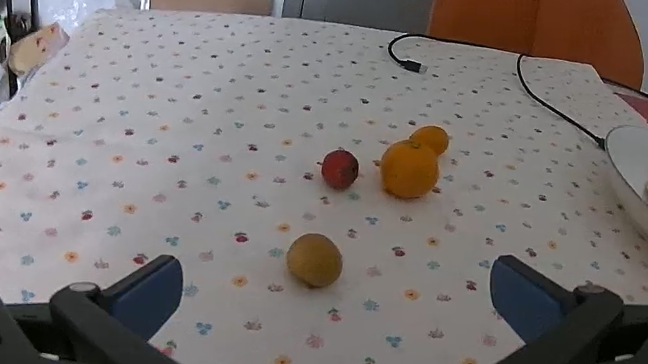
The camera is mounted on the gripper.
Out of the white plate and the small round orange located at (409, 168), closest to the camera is the small round orange.
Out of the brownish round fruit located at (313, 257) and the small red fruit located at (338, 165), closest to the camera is the brownish round fruit.
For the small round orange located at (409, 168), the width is 4 centimeters.
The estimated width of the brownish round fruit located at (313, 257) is 3 centimeters.
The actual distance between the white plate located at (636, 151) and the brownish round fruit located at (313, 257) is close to 35 centimeters.
